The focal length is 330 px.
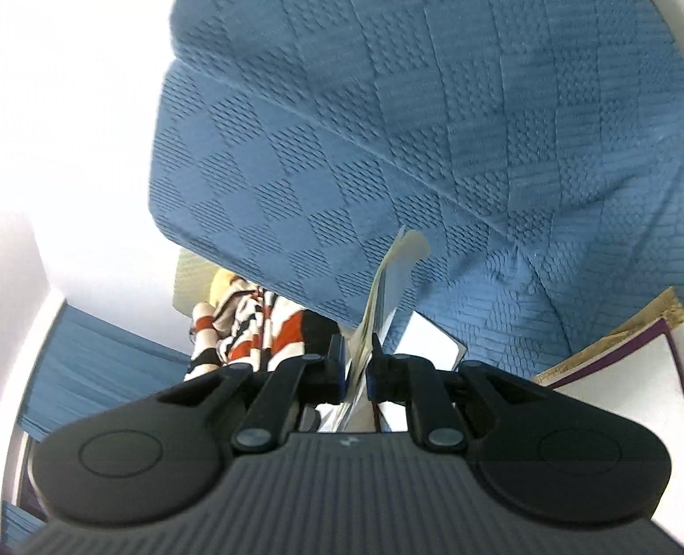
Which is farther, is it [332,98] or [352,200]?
[352,200]

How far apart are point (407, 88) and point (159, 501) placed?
323 millimetres

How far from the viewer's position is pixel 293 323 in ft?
2.190

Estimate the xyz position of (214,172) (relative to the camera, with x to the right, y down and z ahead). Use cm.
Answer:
(-17.4, -14.3, 40.7)

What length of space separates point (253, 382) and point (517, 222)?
1.156 ft

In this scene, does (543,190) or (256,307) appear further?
(256,307)

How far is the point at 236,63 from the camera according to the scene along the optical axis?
0.257m

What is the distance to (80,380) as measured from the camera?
2.334m

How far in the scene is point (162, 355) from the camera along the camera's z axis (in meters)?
2.982

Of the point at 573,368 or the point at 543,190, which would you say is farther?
the point at 543,190

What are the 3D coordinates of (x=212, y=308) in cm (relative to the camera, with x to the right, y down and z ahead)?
(-71.1, 17.3, 170.3)

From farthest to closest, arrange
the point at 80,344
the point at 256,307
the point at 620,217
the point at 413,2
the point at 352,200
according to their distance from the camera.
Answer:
1. the point at 80,344
2. the point at 256,307
3. the point at 352,200
4. the point at 620,217
5. the point at 413,2

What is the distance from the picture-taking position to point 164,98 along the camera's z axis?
1.066 feet

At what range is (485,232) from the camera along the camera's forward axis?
0.397 metres

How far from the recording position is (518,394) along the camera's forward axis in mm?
70

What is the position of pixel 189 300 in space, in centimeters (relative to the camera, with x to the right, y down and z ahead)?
(-110.6, 16.9, 220.3)

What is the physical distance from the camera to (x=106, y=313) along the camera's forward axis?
2750 mm

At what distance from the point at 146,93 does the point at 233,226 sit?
55.02 inches

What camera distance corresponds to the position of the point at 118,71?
114.3cm

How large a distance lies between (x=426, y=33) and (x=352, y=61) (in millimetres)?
74

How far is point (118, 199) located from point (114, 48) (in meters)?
1.006

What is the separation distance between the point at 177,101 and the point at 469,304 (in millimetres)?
477

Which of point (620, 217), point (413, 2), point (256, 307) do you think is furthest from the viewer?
point (256, 307)
